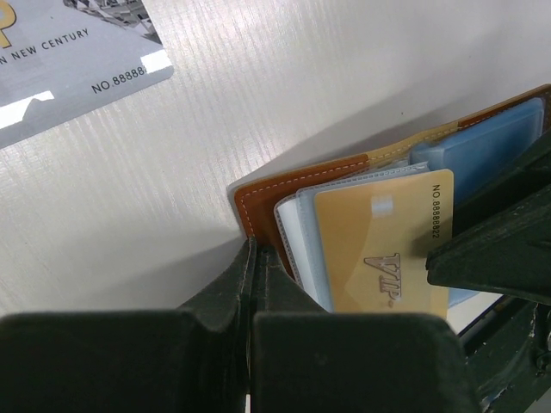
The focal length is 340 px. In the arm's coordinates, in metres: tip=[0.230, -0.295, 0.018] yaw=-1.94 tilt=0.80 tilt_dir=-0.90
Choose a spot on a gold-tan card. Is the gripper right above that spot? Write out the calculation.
Gold-tan card: pixel (381, 227)
Spot straight below the gripper: (258, 249)
Offset right in the image ~ 0.038 m
Offset up in the image ~ 0.014 m
Image right, in the arm's axes = (cos(yaw), sin(yaw)) = (cos(-1.94), sin(-1.94)) = (-0.361, -0.933)
Image up, in the arm's axes = (-sin(yaw), cos(yaw)) = (0.933, -0.361)
Move = offset right * image right + offset up * image up = 0.038 * (-0.361, -0.933) + 0.014 * (0.933, -0.361) = (-0.001, -0.041) m
Target = tip + move = (0.230, -0.295) + (-0.001, -0.041) = (0.229, -0.336) m
Length of the move = sqrt((-0.001)**2 + (-0.041)**2) = 0.041 m
Lined up (within 0.02 m)? 0.041 >= 0.02, so no
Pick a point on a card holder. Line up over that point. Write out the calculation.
Card holder: pixel (256, 198)
Spot straight below the gripper: (258, 249)
Offset right in the image ~ -0.003 m
Offset up in the image ~ 0.025 m
Image right, in the arm's axes = (cos(yaw), sin(yaw)) = (cos(-1.94), sin(-1.94)) = (-0.361, -0.933)
Image up, in the arm's axes = (-sin(yaw), cos(yaw)) = (0.933, -0.361)
Move = offset right * image right + offset up * image up = -0.003 * (-0.361, -0.933) + 0.025 * (0.933, -0.361) = (0.024, -0.006) m
Target = tip + move = (0.230, -0.295) + (0.024, -0.006) = (0.254, -0.301) m
Length of the move = sqrt(0.024**2 + (-0.006)**2) = 0.025 m
Lined up before the move (within 0.02 m)? 0.025 >= 0.02, so no
